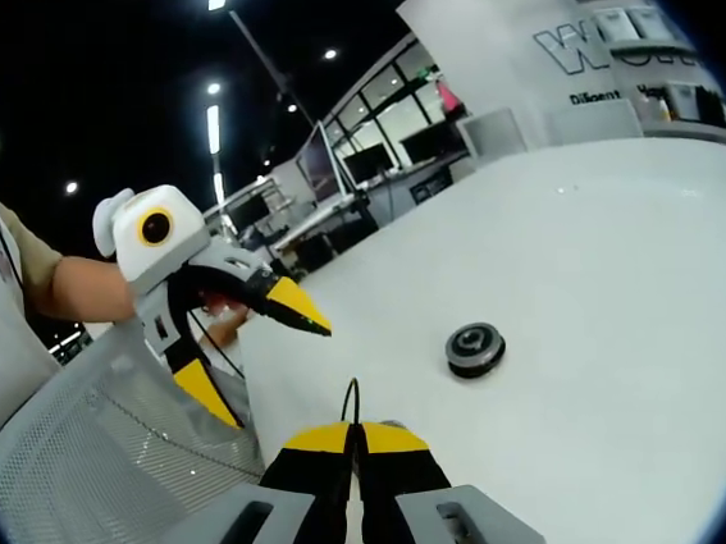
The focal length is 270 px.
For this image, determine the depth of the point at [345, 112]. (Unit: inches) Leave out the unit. 146.3
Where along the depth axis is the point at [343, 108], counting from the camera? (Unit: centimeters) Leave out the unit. 364.9
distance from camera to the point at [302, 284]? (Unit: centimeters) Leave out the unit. 60.7
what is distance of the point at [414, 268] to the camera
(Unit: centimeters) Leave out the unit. 39.1
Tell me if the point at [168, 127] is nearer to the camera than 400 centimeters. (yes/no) yes
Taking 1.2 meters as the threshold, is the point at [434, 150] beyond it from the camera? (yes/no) yes
